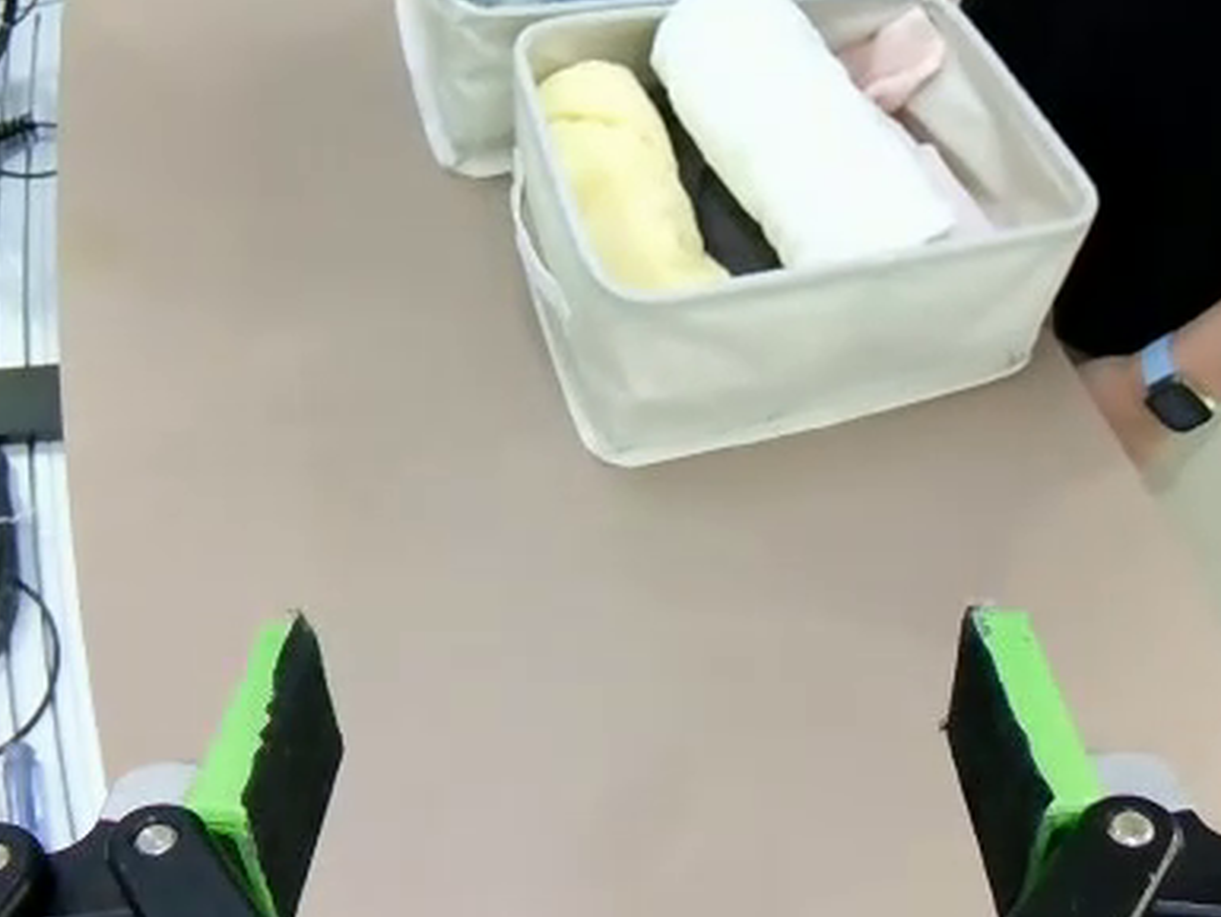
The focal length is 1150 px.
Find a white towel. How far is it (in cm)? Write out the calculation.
Position in the image: (803, 150)
Endpoints: (726, 181), (853, 86)
Size in the image = √((853 − 726)² + (181 − 86)²) = 159 px
True size ≈ 8.6 cm
Distance from the camera = focal length × true size / size in the image = 1150 × 8.6 / 159 = 62.2 cm
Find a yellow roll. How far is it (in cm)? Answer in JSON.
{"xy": [607, 131], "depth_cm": 63.4}
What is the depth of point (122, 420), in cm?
61.0
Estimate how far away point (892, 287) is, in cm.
55.8
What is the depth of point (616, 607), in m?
0.572
